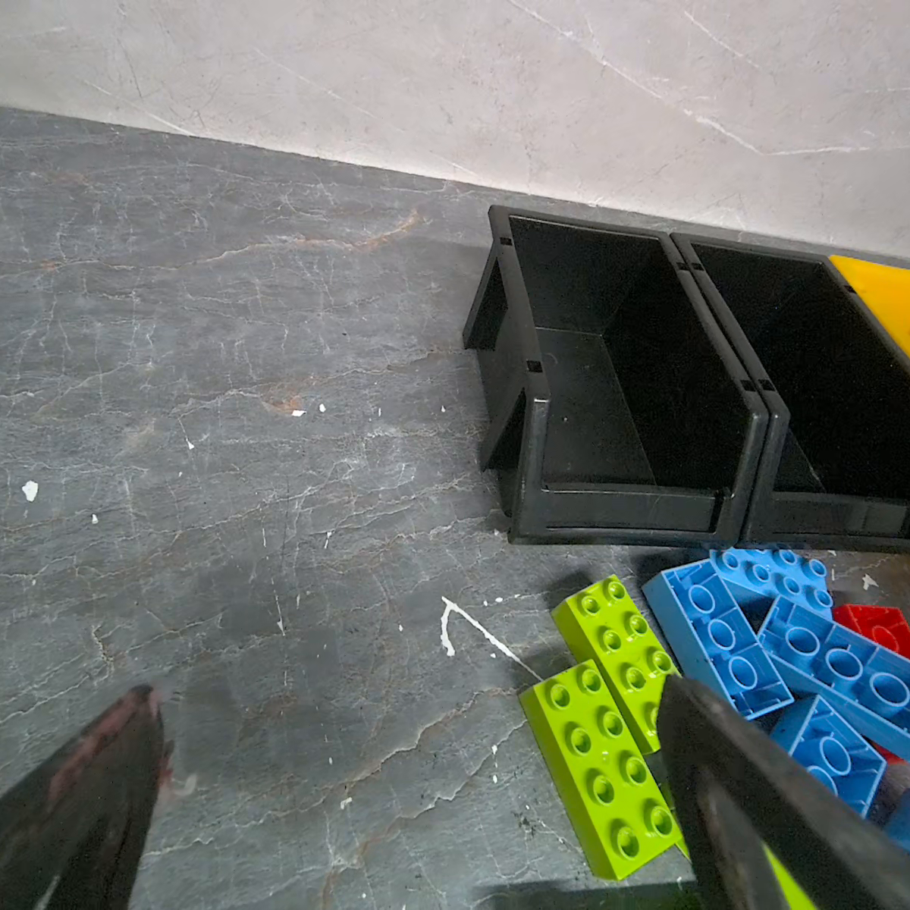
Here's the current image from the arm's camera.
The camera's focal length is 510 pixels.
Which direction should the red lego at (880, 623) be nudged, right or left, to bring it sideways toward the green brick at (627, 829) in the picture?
left
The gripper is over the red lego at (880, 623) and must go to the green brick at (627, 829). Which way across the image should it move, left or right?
left
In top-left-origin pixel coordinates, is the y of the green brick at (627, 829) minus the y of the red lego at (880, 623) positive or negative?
positive
